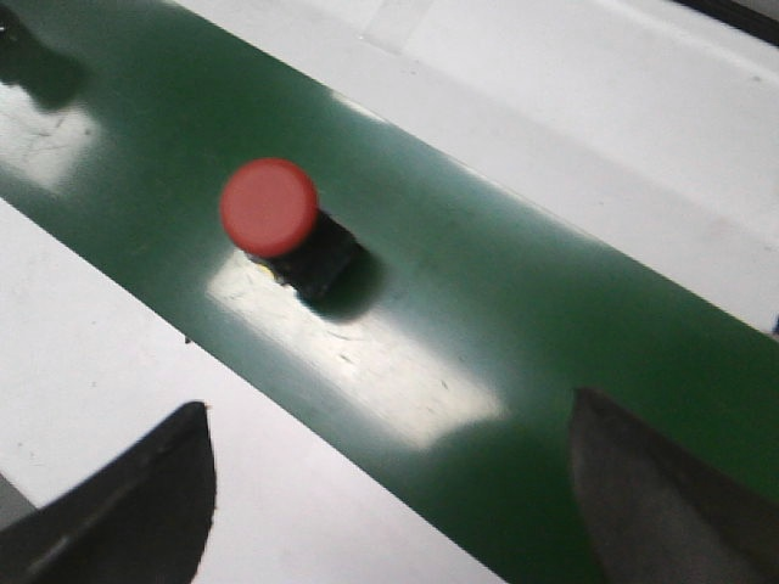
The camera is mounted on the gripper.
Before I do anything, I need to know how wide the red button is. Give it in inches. About 1.5 in.
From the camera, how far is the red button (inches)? About 8.9 in from the camera.
